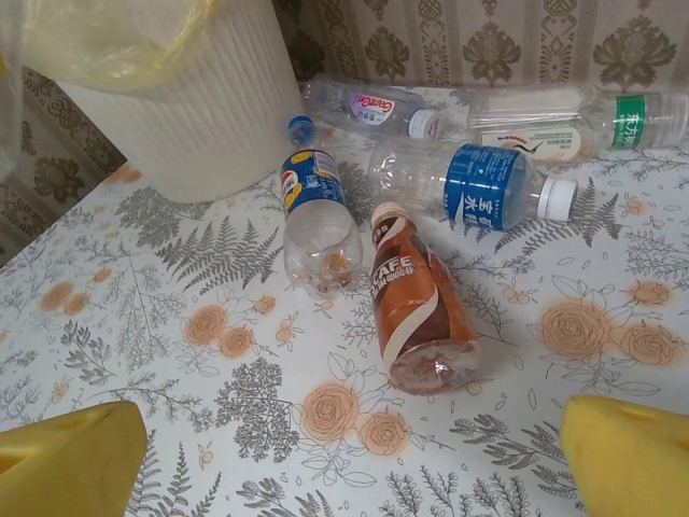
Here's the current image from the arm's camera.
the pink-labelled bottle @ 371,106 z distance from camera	431 mm.
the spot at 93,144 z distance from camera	640 mm.
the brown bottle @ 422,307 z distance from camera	245 mm.
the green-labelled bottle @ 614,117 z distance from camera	331 mm.
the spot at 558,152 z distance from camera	353 mm.
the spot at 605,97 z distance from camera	339 mm.
